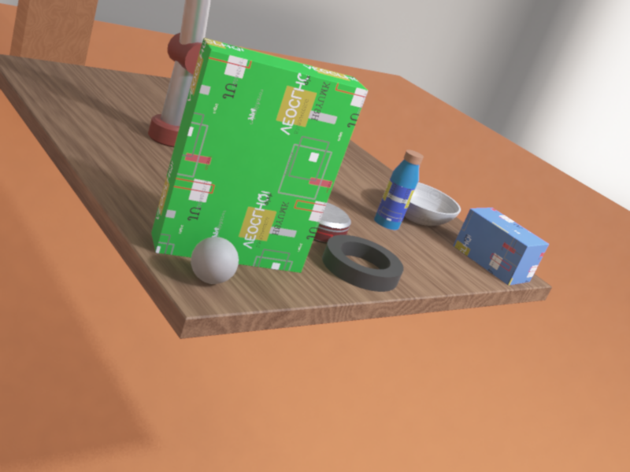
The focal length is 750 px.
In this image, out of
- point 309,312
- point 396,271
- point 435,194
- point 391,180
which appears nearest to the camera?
point 309,312

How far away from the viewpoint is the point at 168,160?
121.4cm

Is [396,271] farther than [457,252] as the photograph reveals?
No

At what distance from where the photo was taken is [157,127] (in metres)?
1.256

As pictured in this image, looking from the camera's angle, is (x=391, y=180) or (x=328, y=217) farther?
(x=391, y=180)

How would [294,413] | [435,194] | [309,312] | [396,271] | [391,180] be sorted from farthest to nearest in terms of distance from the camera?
1. [294,413]
2. [435,194]
3. [391,180]
4. [396,271]
5. [309,312]

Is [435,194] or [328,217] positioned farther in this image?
[435,194]

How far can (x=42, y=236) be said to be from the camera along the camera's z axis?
2588 millimetres

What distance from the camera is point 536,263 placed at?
1.238m

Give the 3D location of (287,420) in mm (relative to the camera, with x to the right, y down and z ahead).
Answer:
(-79, 524, 2138)

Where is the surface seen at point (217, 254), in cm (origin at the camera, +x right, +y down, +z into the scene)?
(-11.4, 2.2, 88.1)

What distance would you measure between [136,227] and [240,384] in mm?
1317

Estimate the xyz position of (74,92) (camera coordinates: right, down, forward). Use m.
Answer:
(-0.433, -0.259, 1.355)

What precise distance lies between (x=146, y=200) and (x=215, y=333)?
0.917 feet

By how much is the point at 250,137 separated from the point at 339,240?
259mm

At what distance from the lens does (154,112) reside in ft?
4.589

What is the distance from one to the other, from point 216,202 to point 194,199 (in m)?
0.029

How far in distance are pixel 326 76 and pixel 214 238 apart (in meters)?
0.235

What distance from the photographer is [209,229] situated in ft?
3.086

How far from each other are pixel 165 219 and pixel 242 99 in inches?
6.89

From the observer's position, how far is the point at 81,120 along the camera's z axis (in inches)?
49.03

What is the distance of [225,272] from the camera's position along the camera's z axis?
888mm

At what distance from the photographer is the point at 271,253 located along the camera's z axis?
986 mm
